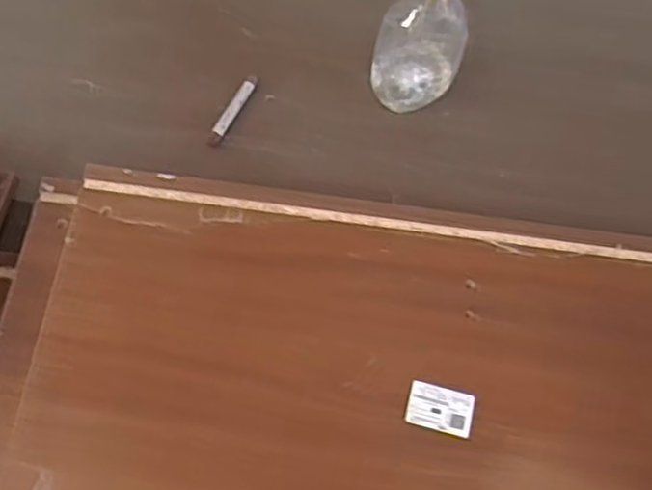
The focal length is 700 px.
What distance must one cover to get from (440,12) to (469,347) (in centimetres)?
34.8

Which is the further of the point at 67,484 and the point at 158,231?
the point at 158,231

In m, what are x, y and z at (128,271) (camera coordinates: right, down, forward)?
(-0.197, 0.026, 0.695)

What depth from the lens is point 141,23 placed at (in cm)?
87.6

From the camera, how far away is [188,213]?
71.4 centimetres

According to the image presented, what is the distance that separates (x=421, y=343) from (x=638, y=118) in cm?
53.6

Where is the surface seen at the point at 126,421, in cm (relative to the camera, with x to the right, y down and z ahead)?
(-19.1, 16.8, 66.7)

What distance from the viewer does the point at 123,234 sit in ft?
2.304

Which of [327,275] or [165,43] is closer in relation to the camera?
[327,275]

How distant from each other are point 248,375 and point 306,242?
0.483 ft

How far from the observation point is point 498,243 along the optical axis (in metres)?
0.722

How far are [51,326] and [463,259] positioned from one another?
41.0 centimetres

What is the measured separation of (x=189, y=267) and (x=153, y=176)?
0.106 m

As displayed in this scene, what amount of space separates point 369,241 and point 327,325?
3.81 inches

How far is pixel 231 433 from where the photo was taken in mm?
686

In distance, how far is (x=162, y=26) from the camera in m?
0.874

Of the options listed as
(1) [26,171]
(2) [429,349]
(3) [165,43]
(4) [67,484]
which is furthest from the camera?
(3) [165,43]

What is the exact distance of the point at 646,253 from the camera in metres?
0.736

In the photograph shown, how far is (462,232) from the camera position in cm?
73.7

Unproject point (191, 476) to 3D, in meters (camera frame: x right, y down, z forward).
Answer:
(-0.130, 0.223, 0.671)

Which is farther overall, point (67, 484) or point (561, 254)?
point (561, 254)

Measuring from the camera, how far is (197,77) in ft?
2.750

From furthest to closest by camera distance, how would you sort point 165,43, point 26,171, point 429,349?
1. point 165,43
2. point 26,171
3. point 429,349
